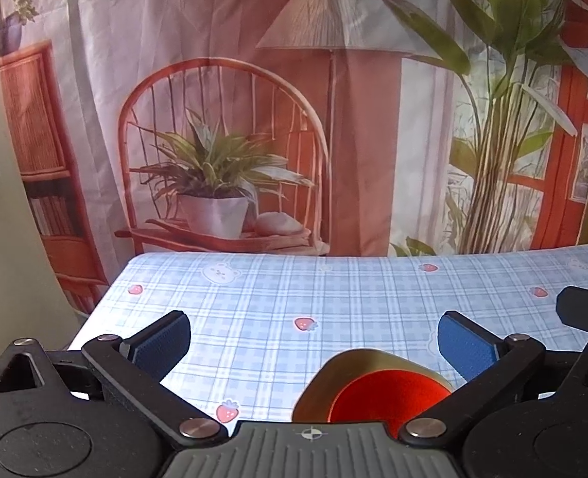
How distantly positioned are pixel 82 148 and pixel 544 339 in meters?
0.915

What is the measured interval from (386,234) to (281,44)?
1.313 feet

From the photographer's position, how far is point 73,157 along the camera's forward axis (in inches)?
29.33

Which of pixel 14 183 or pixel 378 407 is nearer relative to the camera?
pixel 378 407

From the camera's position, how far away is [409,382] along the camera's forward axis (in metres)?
0.328

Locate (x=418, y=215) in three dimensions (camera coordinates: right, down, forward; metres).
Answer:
(0.234, -0.043, 0.699)

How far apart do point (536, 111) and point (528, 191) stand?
0.508ft

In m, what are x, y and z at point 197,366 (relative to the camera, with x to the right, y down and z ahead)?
(-0.121, 0.160, 0.454)

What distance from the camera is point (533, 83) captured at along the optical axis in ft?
1.718

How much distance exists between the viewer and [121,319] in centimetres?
52.8

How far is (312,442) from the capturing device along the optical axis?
0.193ft

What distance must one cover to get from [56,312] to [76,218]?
1.358ft

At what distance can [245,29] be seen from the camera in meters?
0.561

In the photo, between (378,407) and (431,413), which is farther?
(378,407)

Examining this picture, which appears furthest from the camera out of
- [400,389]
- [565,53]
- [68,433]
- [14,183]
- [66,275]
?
[66,275]

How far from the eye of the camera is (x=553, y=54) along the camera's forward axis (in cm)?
48.9

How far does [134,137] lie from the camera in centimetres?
69.5
